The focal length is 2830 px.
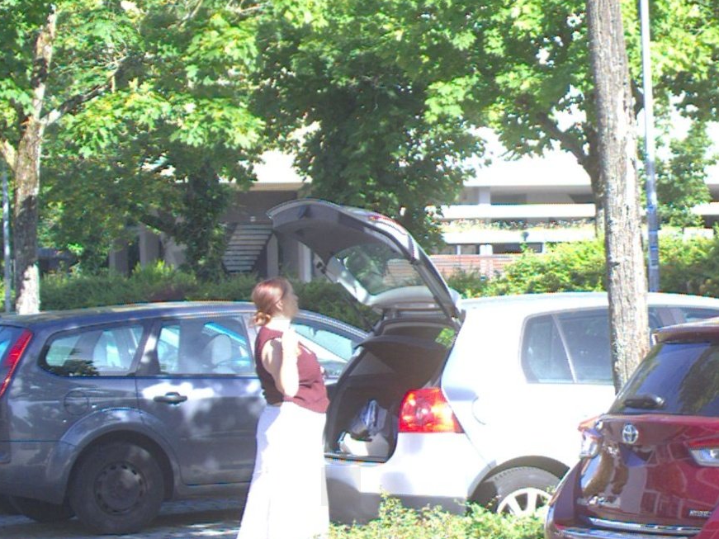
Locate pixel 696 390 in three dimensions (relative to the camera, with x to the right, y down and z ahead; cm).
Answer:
(124, 44, 1042)

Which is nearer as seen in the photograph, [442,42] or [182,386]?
[182,386]

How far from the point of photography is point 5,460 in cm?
1868

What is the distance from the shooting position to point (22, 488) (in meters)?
18.5

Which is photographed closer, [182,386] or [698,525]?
[698,525]

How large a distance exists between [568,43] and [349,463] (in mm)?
19711

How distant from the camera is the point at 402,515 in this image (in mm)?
14506

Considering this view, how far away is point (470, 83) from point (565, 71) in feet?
5.44

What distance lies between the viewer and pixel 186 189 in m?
44.9

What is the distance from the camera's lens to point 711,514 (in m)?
10.0

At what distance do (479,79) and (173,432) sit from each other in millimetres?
16627

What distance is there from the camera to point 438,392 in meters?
14.3

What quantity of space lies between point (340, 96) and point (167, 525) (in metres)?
23.2

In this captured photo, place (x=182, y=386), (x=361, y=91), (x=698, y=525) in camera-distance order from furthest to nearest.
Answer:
1. (x=361, y=91)
2. (x=182, y=386)
3. (x=698, y=525)

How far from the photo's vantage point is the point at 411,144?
40009mm

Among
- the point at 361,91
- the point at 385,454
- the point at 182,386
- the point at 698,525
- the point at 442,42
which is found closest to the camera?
the point at 698,525

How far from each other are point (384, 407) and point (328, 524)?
1.18 metres

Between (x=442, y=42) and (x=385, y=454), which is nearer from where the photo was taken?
(x=385, y=454)

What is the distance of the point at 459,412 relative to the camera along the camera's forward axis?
14.4 meters

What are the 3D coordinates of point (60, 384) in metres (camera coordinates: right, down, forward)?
(-1.96, 0.75, 18.62)

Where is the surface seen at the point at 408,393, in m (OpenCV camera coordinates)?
(0.26, 0.67, 15.37)

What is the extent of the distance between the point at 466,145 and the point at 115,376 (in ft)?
74.0

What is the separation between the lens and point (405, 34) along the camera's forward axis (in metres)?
33.9
